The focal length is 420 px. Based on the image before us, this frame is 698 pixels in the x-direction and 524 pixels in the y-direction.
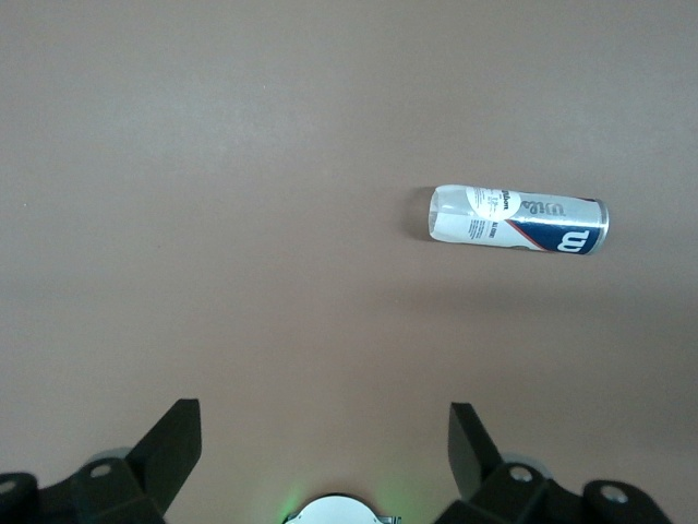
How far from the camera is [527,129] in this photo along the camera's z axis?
0.571 m

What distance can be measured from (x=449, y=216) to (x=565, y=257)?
0.210m

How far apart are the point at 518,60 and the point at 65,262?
69.9 centimetres

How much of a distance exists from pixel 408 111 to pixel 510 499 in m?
0.542

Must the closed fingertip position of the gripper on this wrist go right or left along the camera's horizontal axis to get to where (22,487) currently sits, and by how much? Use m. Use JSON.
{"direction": "left", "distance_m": 0.065}

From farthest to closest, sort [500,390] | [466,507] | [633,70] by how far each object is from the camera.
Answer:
[500,390] > [633,70] > [466,507]

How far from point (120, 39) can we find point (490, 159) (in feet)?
1.703

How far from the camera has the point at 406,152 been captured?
580 mm

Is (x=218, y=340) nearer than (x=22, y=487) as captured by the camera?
No

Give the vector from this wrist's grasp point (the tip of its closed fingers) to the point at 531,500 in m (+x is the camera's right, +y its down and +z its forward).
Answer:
(0.051, -0.009, -0.069)

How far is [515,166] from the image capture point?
58.2 cm

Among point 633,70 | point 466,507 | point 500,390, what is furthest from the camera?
point 500,390

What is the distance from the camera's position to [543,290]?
2.041ft

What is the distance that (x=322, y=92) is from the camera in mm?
564

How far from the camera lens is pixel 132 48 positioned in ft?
1.819

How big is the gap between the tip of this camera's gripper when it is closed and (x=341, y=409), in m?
0.533

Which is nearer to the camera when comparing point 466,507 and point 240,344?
point 466,507

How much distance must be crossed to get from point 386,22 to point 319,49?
9.4cm

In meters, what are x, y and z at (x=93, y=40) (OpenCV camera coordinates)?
(-0.342, -0.298, 0.553)

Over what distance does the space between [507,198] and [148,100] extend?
49.3cm

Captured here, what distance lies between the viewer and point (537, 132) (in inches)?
22.51

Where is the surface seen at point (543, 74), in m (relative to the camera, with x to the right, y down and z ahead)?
(0.253, -0.254, 0.555)

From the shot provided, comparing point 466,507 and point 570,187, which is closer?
point 466,507

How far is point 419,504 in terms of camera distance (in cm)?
70.9

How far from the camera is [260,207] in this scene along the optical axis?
1.968 ft

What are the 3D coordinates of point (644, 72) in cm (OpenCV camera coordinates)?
(38.4, -25.6, 55.3)

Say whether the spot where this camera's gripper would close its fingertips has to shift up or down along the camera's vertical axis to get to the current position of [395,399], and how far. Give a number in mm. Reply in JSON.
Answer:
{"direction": "down", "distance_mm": 146}
